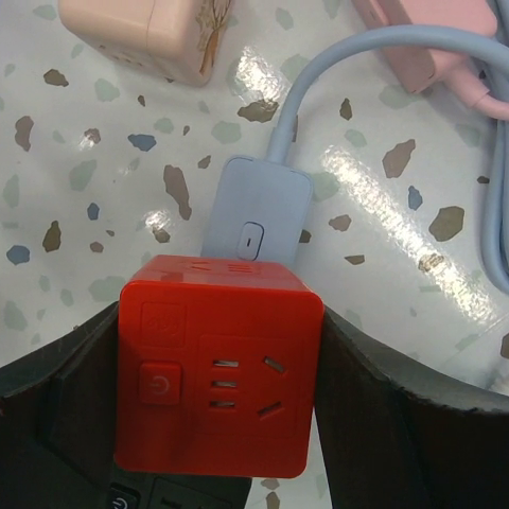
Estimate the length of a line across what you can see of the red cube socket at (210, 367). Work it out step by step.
Physical span ≈ 5.6 cm
Edges: (119, 361), (314, 374)
Span in pixels = sqrt((314 - 119)^2 + (374 - 361)^2) = 195 px
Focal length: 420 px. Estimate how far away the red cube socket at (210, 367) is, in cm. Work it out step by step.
Depth = focal length * physical span / span in pixels = 420 * 5.6 / 195 = 12.1 cm
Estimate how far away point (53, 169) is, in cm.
24.0
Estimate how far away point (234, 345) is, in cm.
11.9
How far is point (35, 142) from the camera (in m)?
0.239
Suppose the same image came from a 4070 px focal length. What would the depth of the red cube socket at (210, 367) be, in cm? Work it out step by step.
Depth = focal length * physical span / span in pixels = 4070 * 5.6 / 195 = 116.9 cm
